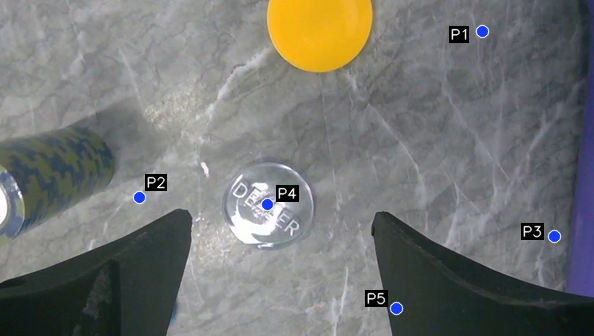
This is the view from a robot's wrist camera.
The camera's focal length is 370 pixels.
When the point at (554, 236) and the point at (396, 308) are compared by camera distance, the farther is the point at (554, 236).
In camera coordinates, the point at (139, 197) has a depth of 21 cm.
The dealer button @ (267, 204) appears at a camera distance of 20 cm.
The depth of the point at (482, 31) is 18 cm.
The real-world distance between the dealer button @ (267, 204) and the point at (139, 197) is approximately 7 cm.
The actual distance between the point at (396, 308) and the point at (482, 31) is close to 14 cm.
